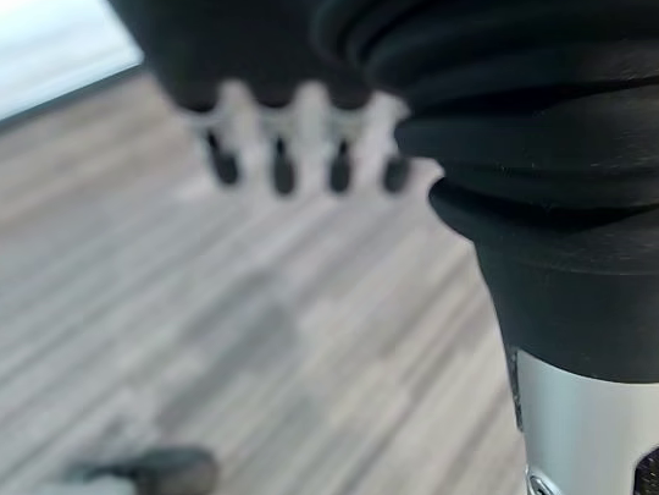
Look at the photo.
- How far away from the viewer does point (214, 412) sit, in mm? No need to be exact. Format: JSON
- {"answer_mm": 520}
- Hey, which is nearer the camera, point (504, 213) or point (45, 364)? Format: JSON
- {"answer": "point (504, 213)"}
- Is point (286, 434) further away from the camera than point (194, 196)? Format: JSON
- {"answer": false}
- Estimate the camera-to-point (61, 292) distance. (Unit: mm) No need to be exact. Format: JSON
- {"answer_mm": 551}
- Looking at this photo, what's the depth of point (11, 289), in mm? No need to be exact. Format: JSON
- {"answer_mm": 539}
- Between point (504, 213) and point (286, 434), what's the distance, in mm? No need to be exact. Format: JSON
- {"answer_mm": 527}
